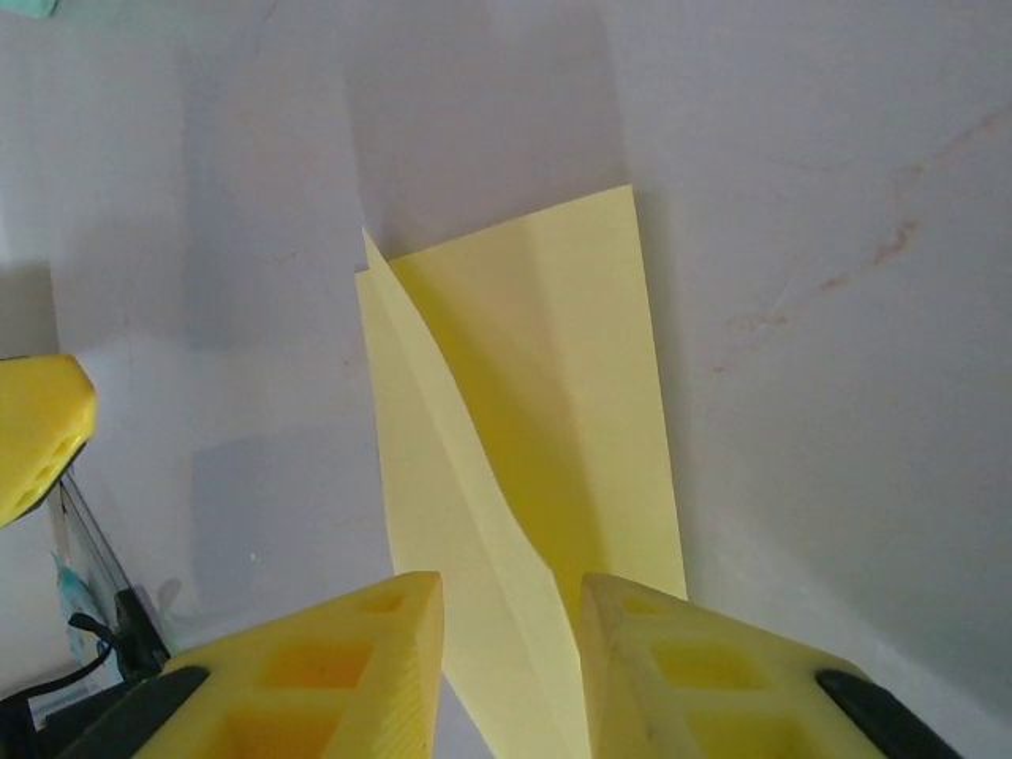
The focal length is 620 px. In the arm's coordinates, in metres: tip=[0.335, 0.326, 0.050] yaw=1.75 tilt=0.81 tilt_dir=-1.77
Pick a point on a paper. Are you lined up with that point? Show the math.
Paper: pixel (511, 336)
Going straight down, the gripper lands at: (643, 529)
Error right in the image ≈ -0.034 m
Error up in the image ≈ 0.035 m
Image right, in the arm's axes = (cos(yaw), sin(yaw)) = (cos(1.75), sin(1.75)) = (-0.178, 0.984)
Image up, in the arm's axes = (-sin(yaw), cos(yaw)) = (-0.984, -0.178)
Move = error right * image right + error up * image up = -0.034 * (-0.178, 0.984) + 0.035 * (-0.984, -0.178) = (-0.028, -0.040) m
Goal = tip + move = (0.335, 0.326) + (-0.028, -0.040) = (0.307, 0.286) m
Distance to move = sqrt((-0.028)^2 + (-0.040)^2) = 0.049 m
Lined up (within 0.02 m)? 0.049 >= 0.02, so no
